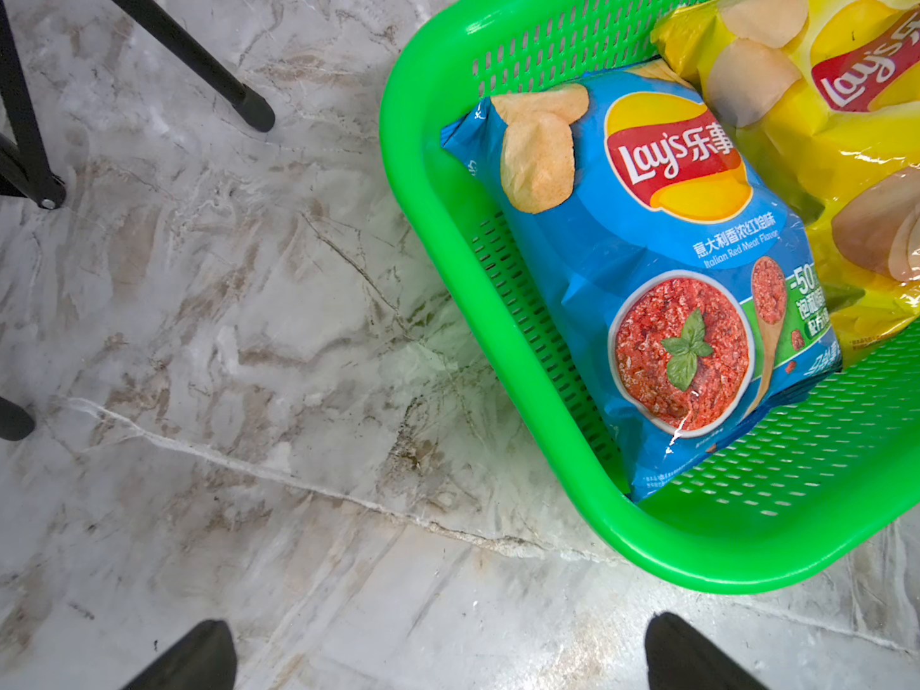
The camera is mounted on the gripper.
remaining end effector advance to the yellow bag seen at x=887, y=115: 17.0 cm
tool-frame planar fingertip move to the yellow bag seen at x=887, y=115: right 20.9 cm, up 10.7 cm
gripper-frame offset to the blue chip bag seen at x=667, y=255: right 10.2 cm, up 5.4 cm, forward 13.3 cm
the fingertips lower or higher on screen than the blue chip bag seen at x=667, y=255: lower
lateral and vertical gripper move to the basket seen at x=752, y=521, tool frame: right 12.8 cm, down 3.4 cm
